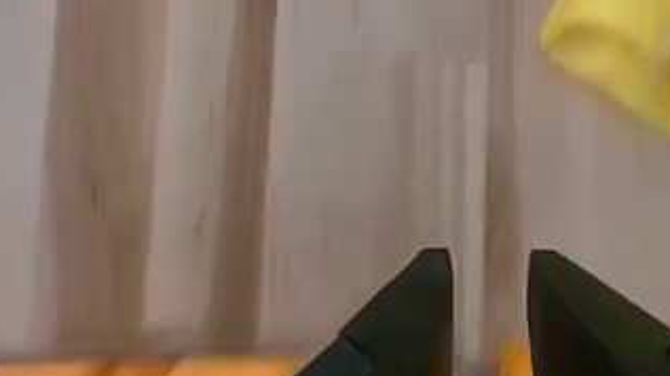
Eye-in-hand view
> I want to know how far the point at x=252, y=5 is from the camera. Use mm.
287 mm.
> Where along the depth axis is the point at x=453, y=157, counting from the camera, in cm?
27.7 cm.
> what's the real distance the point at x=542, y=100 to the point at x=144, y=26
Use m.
0.165 m.
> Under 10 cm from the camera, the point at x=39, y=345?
No.
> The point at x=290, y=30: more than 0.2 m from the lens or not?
Yes.
